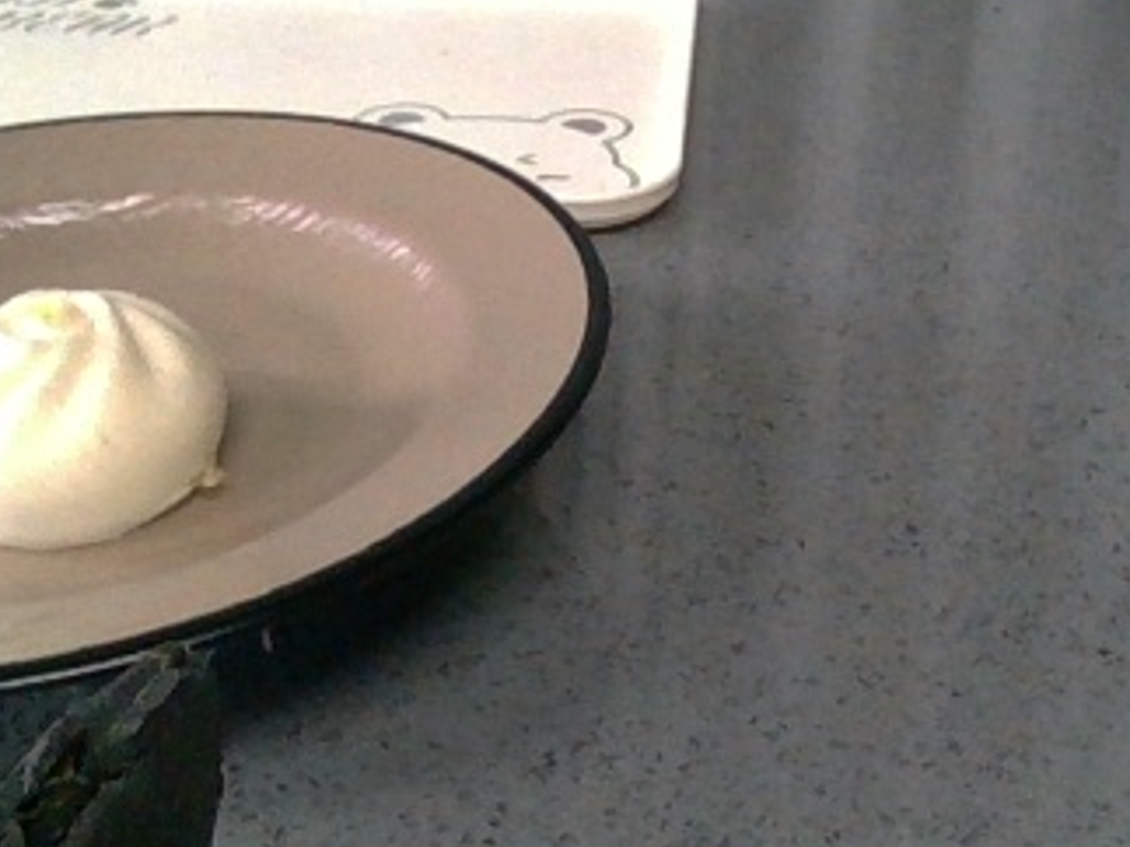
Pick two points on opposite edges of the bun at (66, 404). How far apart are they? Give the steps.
True size ≈ 4.8 cm
Endpoints: (66, 292), (66, 547)
Size in the image = 547 - 292 = 255 px
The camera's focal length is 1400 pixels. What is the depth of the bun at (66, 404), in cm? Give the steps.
Depth = focal length * true size / size in the image = 1400 * 4.8 / 255 = 26.4 cm
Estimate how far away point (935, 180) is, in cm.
48.8
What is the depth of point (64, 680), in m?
0.199
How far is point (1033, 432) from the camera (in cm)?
34.7
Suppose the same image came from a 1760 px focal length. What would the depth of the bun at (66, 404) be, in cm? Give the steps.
Depth = focal length * true size / size in the image = 1760 * 4.8 / 255 = 33.1 cm
